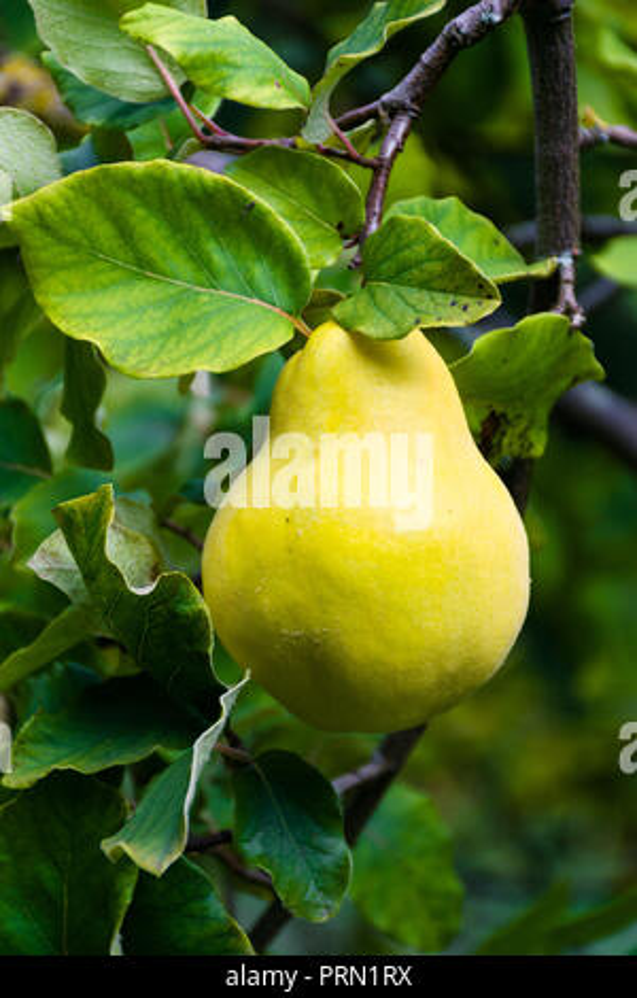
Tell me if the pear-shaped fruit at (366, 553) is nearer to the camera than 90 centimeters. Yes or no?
yes
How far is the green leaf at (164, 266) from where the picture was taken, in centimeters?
about 49.1 centimeters
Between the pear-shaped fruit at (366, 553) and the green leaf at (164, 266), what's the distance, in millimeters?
about 91 millimeters
